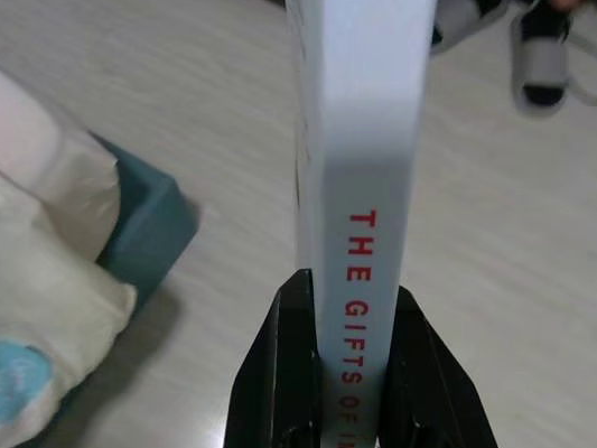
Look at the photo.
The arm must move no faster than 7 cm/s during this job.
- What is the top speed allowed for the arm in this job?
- The arm may move at up to 7 cm/s.
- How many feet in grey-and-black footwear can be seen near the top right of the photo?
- Two feet
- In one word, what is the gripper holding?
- Book
- What is the Euclidean distance between the floor seen at (570, 276) and point (105, 152) in meters? Return JSON.
- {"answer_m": 0.763}
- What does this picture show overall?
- A black gripper holds a white book with red lettering on its spine above a pale floor, with a teal box and cream-coloured fabric at the left and someone's feet at the top right.
